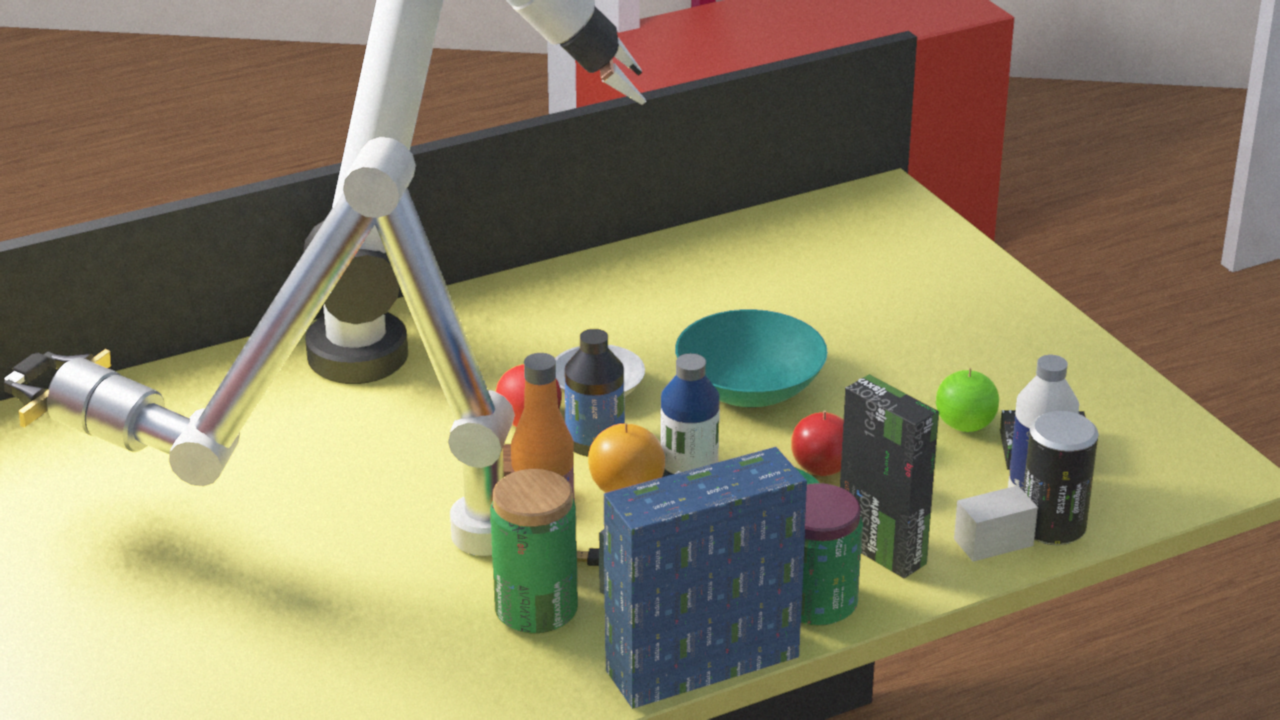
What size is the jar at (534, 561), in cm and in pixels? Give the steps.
Actual size ≈ 15.5 cm
Edges: (531, 469), (537, 632)
Apparent size = √((537 - 531)² + (632 - 469)²) = 163 px
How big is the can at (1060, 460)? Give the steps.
Actual size ≈ 13.4 cm
Edges: (1051, 544), (1066, 411)
Apparent size = √((1066 - 1051)² + (544 - 411)²) = 134 px
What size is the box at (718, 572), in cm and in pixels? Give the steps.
Actual size ≈ 18.5 cm
Edges: (605, 604), (803, 550)
Apparent size = √((803 - 605)² + (604 - 550)²) = 205 px
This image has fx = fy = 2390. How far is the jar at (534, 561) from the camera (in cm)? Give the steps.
Depth = focal length × actual size / apparent size = 2390 × 15.5 / 163 = 227.3 cm
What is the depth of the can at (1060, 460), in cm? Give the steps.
Depth = focal length × actual size / apparent size = 2390 × 13.4 / 134 = 239.0 cm
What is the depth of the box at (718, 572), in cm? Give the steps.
Depth = focal length × actual size / apparent size = 2390 × 18.5 / 205 = 215.7 cm
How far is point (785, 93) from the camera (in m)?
2.882
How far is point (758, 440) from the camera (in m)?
2.525
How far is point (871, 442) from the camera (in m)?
2.283
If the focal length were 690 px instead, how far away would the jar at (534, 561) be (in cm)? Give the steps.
Depth = focal length × actual size / apparent size = 690 × 15.5 / 163 = 65.6 cm
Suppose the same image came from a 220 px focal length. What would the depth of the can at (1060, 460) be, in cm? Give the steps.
Depth = focal length × actual size / apparent size = 220 × 13.4 / 134 = 22.0 cm
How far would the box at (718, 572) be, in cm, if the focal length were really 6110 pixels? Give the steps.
Depth = focal length × actual size / apparent size = 6110 × 18.5 / 205 = 551.4 cm
